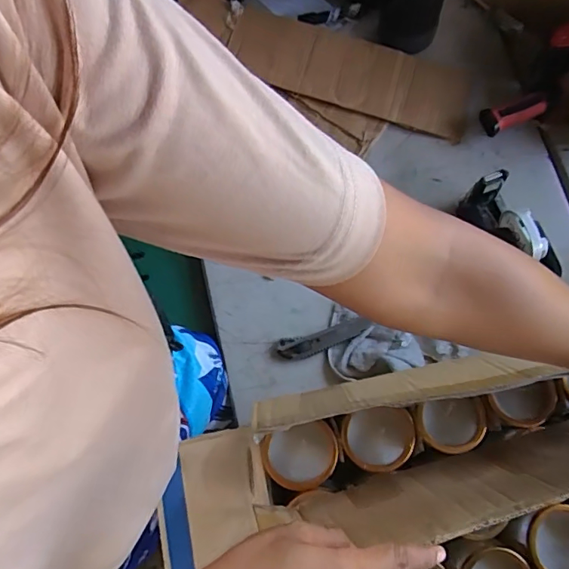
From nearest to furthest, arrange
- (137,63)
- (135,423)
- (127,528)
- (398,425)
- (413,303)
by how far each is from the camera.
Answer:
(137,63) < (413,303) < (135,423) < (127,528) < (398,425)

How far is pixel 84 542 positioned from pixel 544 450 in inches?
15.48

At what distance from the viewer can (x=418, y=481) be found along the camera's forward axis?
1.402 feet

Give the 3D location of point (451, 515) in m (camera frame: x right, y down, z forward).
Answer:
(0.129, 0.177, 0.346)

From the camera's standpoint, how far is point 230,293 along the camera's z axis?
720mm

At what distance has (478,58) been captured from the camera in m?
0.852

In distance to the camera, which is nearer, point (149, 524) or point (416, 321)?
point (416, 321)

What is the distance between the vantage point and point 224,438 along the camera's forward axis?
0.474 metres

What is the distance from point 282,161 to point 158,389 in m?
0.215

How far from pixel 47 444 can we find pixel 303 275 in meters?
0.153

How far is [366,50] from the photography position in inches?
32.22

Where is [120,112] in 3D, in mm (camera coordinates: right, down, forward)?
(-56, -59, 172)

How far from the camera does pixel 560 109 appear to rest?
0.783m

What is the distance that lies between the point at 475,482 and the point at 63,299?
0.361 metres

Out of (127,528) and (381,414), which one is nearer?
(127,528)

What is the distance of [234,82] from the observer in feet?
0.620

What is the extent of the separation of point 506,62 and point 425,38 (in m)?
0.176

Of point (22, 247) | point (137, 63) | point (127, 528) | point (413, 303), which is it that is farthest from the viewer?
point (127, 528)

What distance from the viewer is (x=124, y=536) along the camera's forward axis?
39.1cm

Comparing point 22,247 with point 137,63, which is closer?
point 137,63

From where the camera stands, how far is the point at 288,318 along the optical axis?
2.327 feet

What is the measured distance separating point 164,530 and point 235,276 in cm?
37.9

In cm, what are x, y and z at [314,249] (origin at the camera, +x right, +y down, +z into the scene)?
(1.5, -1.6, 22.3)
